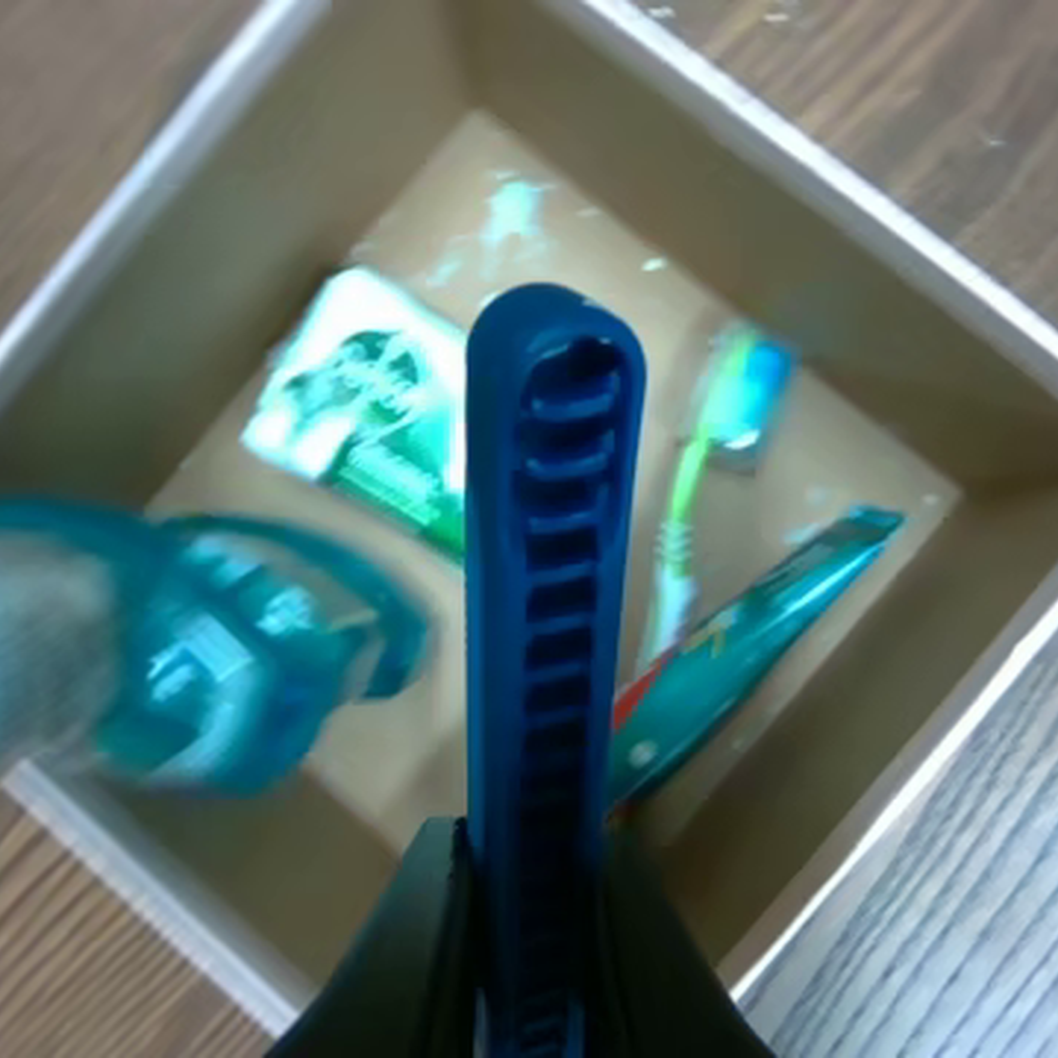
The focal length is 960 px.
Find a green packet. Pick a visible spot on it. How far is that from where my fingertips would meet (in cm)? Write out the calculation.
Where the fingertips would meet: pixel (513, 871), depth: about 9.5 cm
Green packet: pixel (354, 424), depth: about 24.9 cm
Ahead = object depth - fingertip depth = 24.9 - 9.5 = 15.4 cm
Right of the fingertips: about -4.3 cm
Down from the fingertips: about -6.2 cm
Straight-line distance = sqrt(ahead^2 + right^2 + down^2) = sqrt(15.4^2 + (-4.3)^2 + (-6.2)^2) = 17.1 cm
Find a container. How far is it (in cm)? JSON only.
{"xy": [477, 145], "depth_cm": 27.9}
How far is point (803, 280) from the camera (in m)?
0.216
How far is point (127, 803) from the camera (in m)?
0.194
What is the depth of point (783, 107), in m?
0.272
